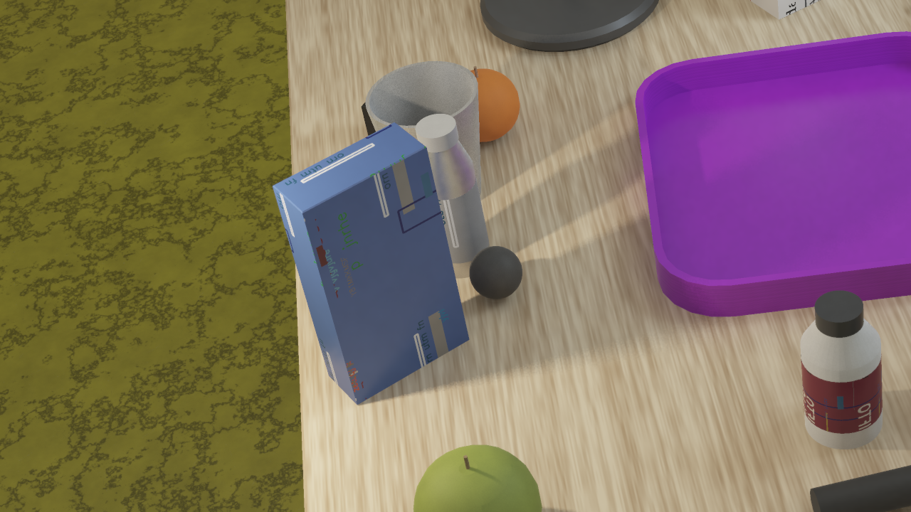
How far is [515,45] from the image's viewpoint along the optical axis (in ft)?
5.182

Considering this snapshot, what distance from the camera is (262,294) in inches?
99.63

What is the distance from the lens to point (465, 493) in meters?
1.087

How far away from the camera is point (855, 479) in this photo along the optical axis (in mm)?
1106

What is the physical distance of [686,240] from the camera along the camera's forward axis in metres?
1.340

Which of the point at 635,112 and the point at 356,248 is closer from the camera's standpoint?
the point at 356,248

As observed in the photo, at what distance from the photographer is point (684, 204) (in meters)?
1.374

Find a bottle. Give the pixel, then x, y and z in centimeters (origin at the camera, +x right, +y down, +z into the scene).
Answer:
(841,373), at (24.3, 7.4, 111.5)

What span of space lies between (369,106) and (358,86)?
0.210 m

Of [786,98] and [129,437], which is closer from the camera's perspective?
[786,98]

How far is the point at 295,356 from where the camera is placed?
2.417m

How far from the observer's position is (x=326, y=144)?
4.993 feet

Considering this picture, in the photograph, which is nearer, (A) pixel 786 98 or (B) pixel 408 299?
(B) pixel 408 299

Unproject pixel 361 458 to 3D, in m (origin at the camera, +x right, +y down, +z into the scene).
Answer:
(-0.065, 0.140, 1.226)

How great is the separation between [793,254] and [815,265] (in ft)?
0.070

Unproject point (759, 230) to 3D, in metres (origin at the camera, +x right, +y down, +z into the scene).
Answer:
(0.229, -0.020, 1.336)

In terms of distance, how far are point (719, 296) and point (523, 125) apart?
301mm

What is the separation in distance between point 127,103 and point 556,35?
155.8 centimetres
